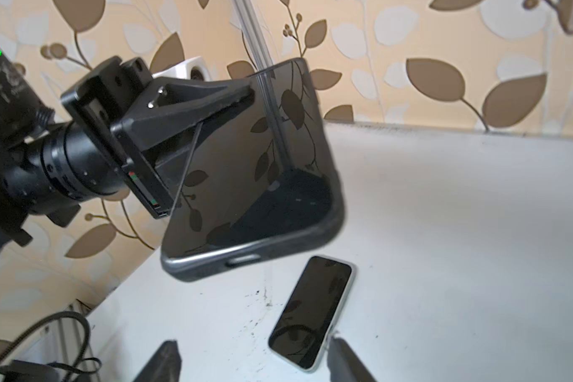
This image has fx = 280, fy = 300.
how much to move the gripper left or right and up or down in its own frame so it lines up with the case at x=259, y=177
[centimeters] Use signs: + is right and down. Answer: (+0.4, -4.1)
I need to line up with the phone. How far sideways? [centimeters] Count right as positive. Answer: +8.5
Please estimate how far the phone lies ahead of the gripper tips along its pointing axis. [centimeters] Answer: 21.3
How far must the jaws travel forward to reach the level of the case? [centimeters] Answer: 4.7
